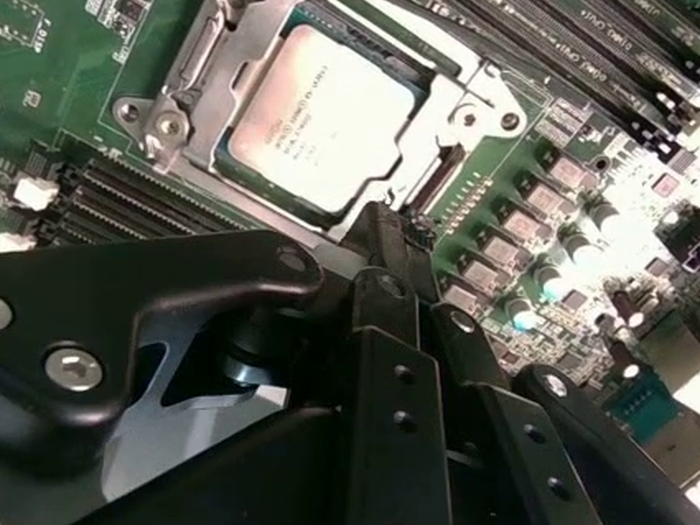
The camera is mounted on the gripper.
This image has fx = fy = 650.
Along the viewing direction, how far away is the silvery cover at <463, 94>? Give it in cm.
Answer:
The silvery cover at <463, 94> sits about 18.0 centimeters away.
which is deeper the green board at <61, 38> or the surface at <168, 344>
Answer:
The green board at <61, 38>, I'd say.
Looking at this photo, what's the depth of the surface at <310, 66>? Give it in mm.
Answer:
The camera is 174 millimeters from the surface at <310, 66>.
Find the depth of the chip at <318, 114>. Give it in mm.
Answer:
Around 180 millimeters.
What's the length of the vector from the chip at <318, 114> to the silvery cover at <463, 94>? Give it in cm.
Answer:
They're about 4.0 centimeters apart.
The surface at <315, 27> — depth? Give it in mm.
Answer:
About 172 millimeters.
